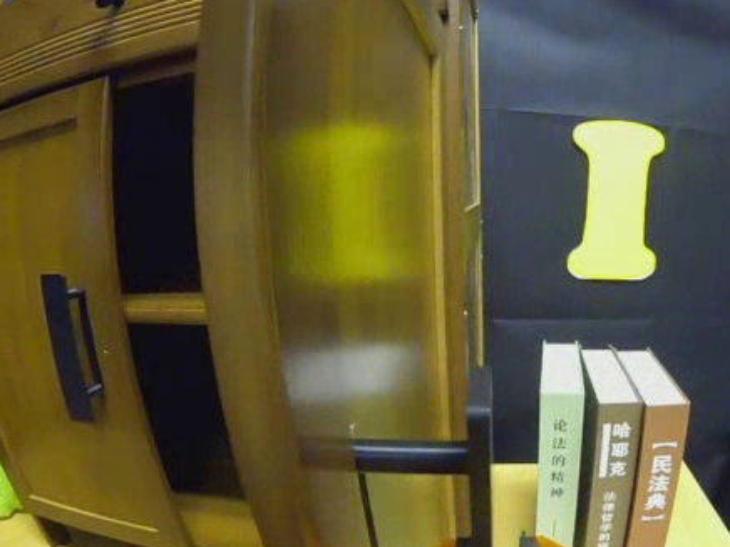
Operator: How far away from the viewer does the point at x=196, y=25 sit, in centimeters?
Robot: Depth: 37.1 cm.
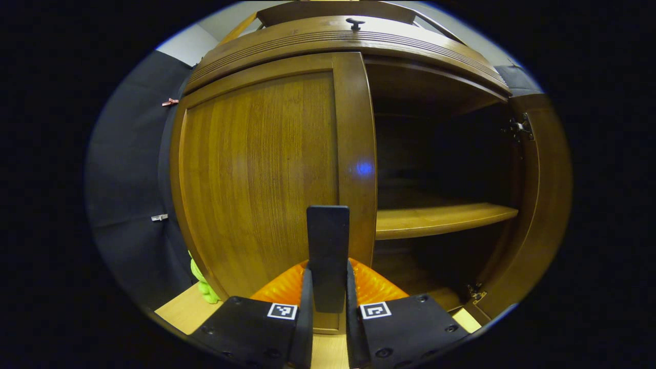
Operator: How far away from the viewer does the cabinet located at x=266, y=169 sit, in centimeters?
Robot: Depth: 14.4 cm.
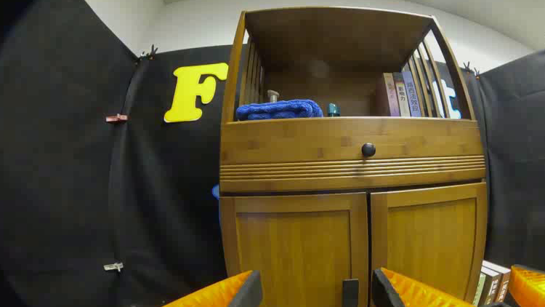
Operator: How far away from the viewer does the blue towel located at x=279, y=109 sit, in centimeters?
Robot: Depth: 49.0 cm.
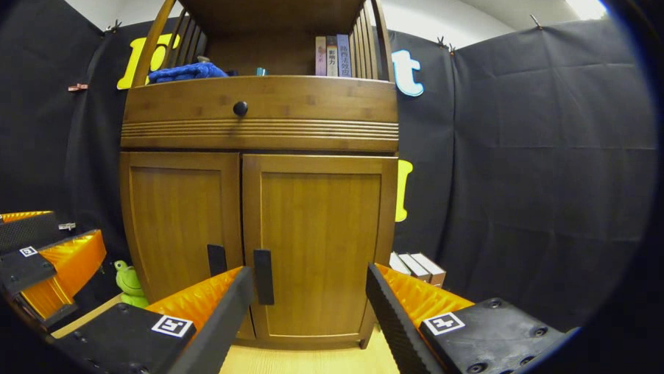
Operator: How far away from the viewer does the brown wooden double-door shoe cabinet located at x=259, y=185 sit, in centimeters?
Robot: Depth: 38.9 cm.
